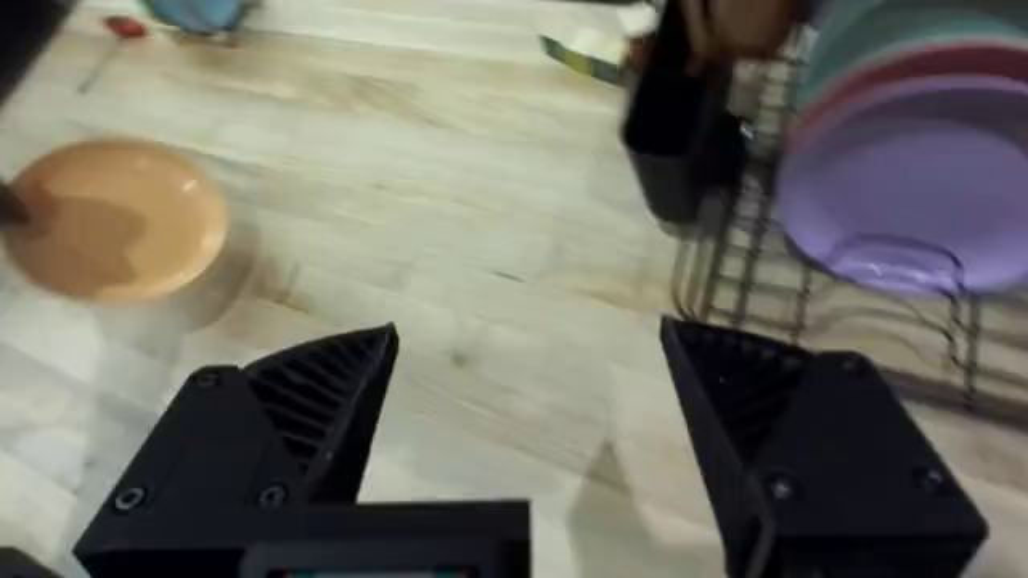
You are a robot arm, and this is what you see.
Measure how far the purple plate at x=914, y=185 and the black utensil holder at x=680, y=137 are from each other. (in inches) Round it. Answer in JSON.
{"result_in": 7}
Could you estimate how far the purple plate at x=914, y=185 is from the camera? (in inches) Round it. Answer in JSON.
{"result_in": 15}
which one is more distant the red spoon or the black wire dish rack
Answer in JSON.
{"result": "red spoon"}
